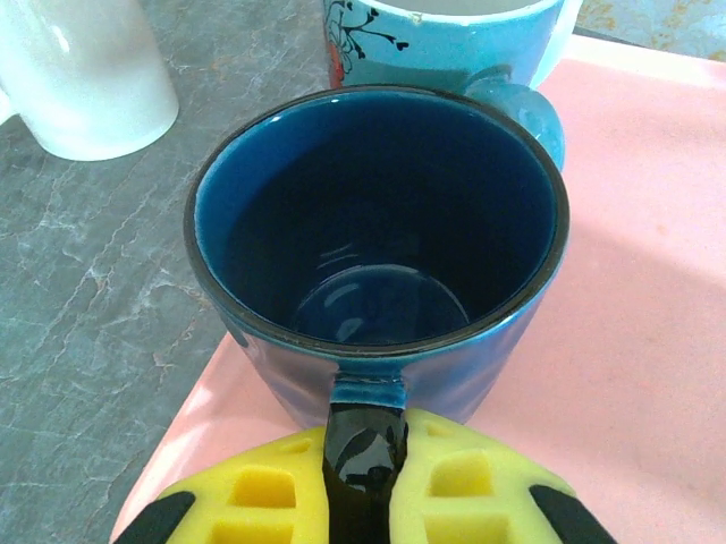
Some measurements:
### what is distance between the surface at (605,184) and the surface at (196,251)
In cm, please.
22.1 cm

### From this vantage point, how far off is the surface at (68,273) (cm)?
19.9 cm

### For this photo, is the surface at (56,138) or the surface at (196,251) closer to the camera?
the surface at (196,251)

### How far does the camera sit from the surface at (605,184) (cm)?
23.7 cm

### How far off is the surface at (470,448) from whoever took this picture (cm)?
7.3 cm

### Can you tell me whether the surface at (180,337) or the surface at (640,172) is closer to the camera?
the surface at (180,337)

